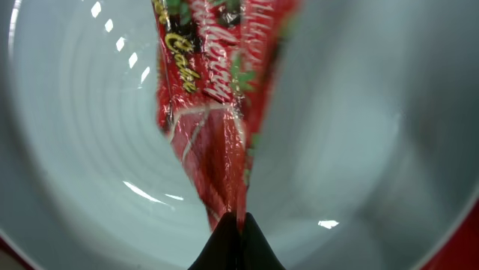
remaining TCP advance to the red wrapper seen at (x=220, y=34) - 1.2 cm
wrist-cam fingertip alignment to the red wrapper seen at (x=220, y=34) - 0.5 cm to the left, then 6.8 cm up
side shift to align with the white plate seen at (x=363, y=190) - 4.7 cm to the right
